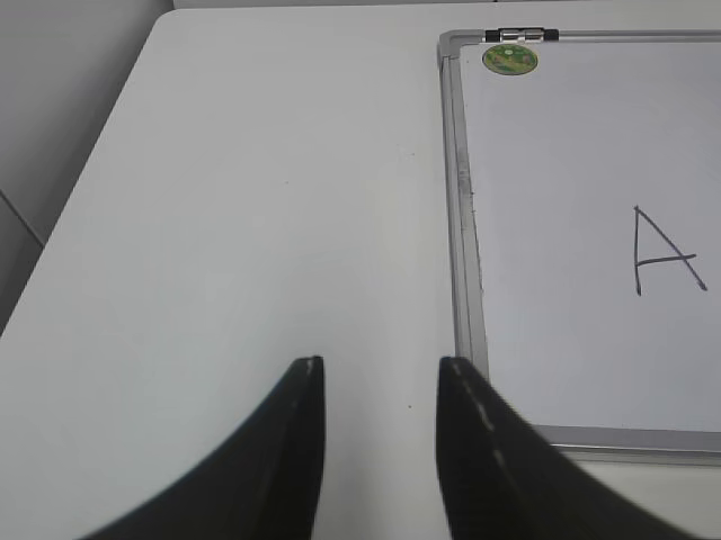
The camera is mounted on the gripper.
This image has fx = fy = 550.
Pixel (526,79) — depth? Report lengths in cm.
55 cm
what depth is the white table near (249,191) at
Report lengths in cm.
47 cm
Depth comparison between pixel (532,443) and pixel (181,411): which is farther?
pixel (181,411)
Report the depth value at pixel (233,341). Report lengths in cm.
38 cm
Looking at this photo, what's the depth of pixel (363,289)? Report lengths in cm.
41 cm
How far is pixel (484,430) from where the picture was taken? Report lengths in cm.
9 cm
